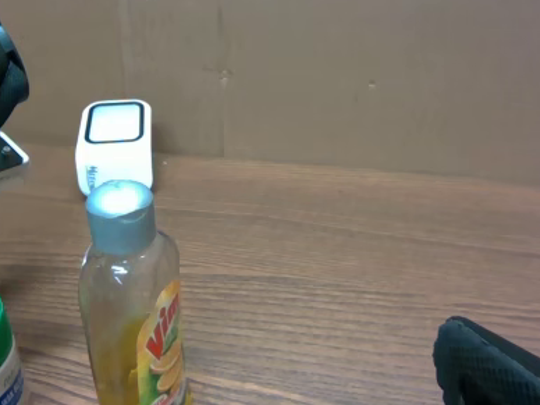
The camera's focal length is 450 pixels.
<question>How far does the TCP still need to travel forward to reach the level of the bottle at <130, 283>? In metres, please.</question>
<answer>0.098 metres</answer>
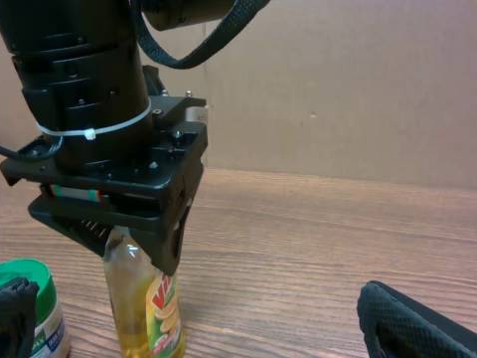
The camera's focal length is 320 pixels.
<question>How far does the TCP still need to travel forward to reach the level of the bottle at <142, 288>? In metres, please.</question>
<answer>0.095 metres</answer>
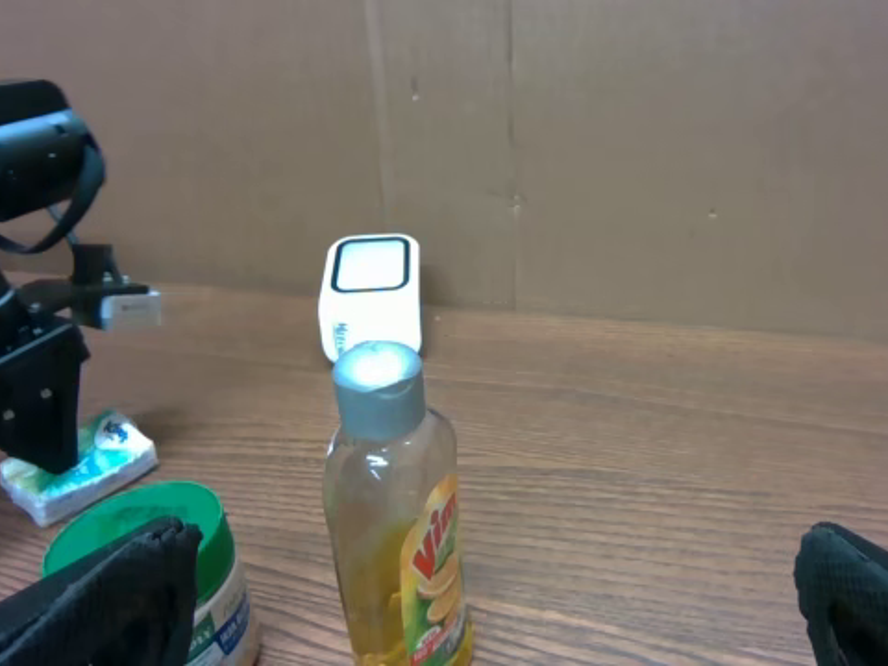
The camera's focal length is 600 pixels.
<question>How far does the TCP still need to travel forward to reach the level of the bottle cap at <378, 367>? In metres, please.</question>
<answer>0.110 metres</answer>
